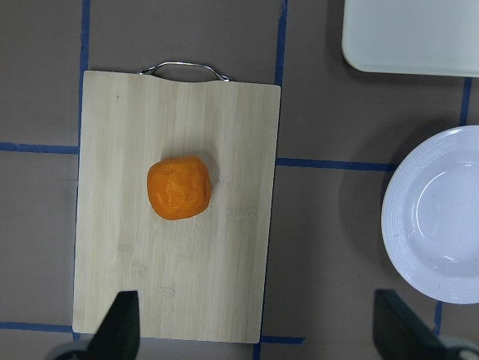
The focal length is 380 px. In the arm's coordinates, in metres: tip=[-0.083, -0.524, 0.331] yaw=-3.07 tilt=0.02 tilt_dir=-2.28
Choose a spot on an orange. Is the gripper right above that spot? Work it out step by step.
Orange: at (179, 187)
Spot straight below the gripper: (229, 184)
Gap right in the picture ≈ -0.056 m
Gap up in the picture ≈ 0.008 m
Picture right, in the arm's axes = (cos(yaw), sin(yaw)) = (cos(-3.07), sin(-3.07)) = (-0.997, -0.072)
Picture up, in the arm's axes = (-sin(yaw), cos(yaw)) = (0.072, -0.997)
Move = gap right × picture right + gap up × picture up = -0.056 × (-0.997, -0.072) + 0.008 × (0.072, -0.997) = (0.056, -0.004) m
Target = tip + move = (-0.083, -0.524) + (0.056, -0.004) = (-0.027, -0.528) m
Distance to move = √(0.056² + (-0.004)²) = 0.056 m
Lined up (within 0.02 m)? 0.056 ≥ 0.02, so no
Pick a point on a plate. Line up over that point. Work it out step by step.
Plate: at (433, 214)
Spot straight below the gripper: (229, 184)
Gap right in the picture ≈ 0.264 m
Gap up in the picture ≈ -0.042 m
Picture right, in the arm's axes = (cos(yaw), sin(yaw)) = (cos(-3.07), sin(-3.07)) = (-0.997, -0.072)
Picture up, in the arm's axes = (-sin(yaw), cos(yaw)) = (0.072, -0.997)
Move = gap right × picture right + gap up × picture up = 0.264 × (-0.997, -0.072) + (-0.042) × (0.072, -0.997) = (-0.266, 0.023) m
Target = tip + move = (-0.083, -0.524) + (-0.266, 0.023) = (-0.349, -0.501) m
Distance to move = √((-0.266)² + 0.023²) = 0.267 m
Already lined up (within 0.02 m)? 0.267 ≥ 0.02, so no
